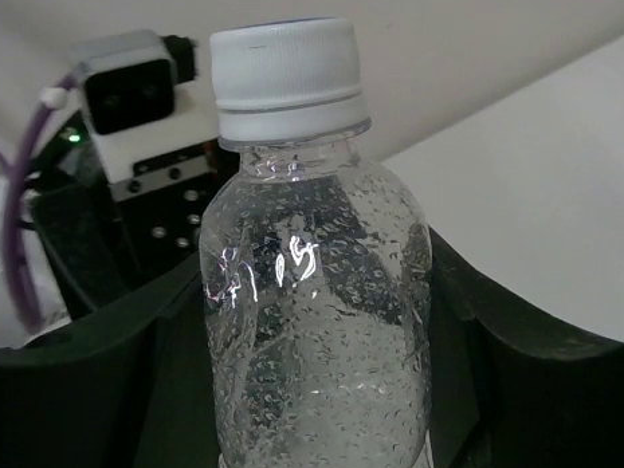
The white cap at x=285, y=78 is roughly 3.0 cm across.
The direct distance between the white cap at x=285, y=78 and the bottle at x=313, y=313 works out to 4.3 cm.
